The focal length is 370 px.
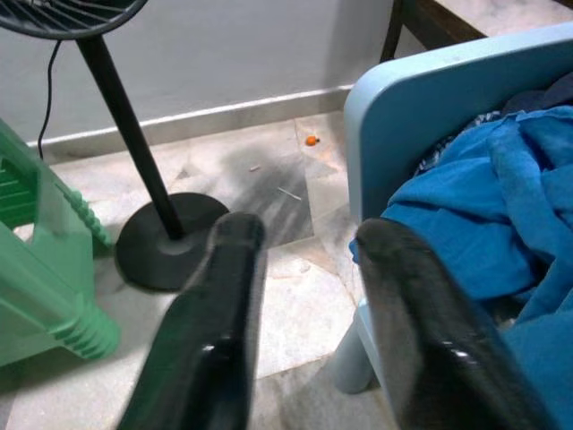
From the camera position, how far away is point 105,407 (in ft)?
2.352

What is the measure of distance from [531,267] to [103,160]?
116.0 centimetres

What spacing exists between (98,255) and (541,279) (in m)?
0.943

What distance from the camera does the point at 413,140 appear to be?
1.012 feet

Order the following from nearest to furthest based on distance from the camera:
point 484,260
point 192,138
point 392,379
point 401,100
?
point 392,379, point 484,260, point 401,100, point 192,138

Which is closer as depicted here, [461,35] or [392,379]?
[392,379]

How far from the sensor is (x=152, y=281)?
847 millimetres

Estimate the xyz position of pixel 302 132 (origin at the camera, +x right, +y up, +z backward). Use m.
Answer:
(0.046, 0.278, -1.195)

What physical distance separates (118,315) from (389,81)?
2.605ft

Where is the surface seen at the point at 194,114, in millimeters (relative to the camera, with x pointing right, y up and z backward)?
(-286, 313, -1108)

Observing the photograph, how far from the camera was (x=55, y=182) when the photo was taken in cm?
73.8

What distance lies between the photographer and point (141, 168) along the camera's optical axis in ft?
2.345

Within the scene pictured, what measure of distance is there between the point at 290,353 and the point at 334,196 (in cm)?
45.1

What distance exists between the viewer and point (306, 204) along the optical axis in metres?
1.019

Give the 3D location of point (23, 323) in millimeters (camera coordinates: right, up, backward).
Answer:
(-432, -175, -589)

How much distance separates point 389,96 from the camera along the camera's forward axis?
0.275m

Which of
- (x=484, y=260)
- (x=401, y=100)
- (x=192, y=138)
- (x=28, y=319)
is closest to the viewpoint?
(x=484, y=260)

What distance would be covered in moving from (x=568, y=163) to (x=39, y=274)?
0.683 m

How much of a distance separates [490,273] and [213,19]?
937 mm

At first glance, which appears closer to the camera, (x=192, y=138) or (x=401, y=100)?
(x=401, y=100)

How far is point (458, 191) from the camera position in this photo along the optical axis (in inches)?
8.79

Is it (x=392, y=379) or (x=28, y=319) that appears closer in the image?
(x=392, y=379)

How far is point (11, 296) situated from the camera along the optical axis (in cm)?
54.5
